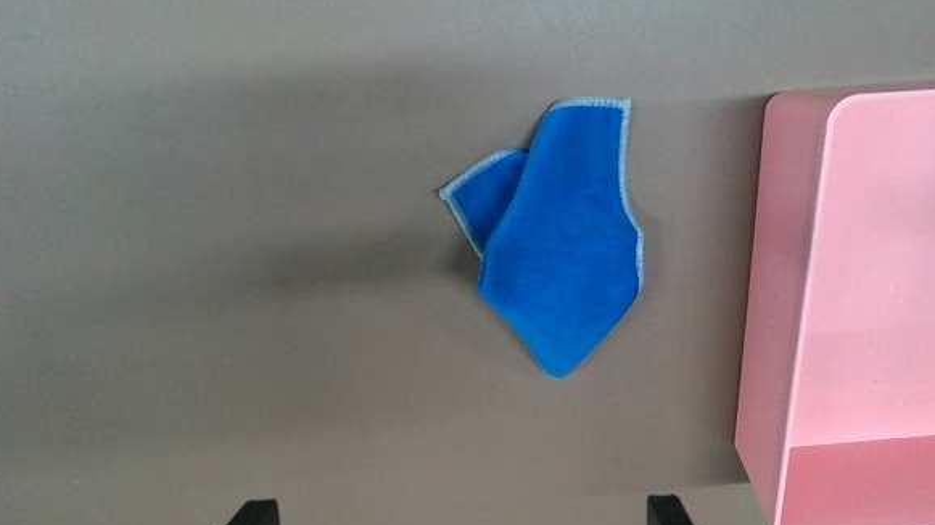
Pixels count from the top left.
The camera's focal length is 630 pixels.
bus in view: No.
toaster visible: No.
